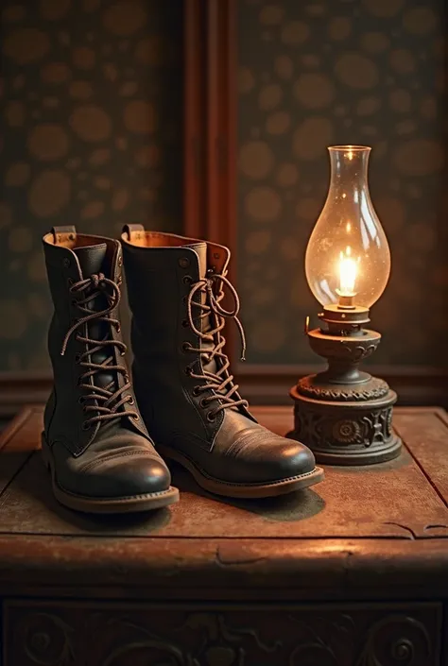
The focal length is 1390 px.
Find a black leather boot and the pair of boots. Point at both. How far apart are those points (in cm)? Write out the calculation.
Black leather boot: pixel (95, 388), depth ≈ 133.3 cm
Pair of boots: pixel (163, 378), depth ≈ 139.0 cm
Difference in the image plane ≈ 6.4 cm
Depth difference = 139.0 − 133.3 = 5.7 cm
Straight-line distance = √(difference in the image plane² + depth difference²) = √(6.4² + 5.7²) = 8.6 cm
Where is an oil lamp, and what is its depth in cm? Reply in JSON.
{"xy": [342, 335], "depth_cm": 143.6}
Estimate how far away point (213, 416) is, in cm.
135.5
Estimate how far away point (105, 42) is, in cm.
164.4
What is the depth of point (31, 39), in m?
1.636
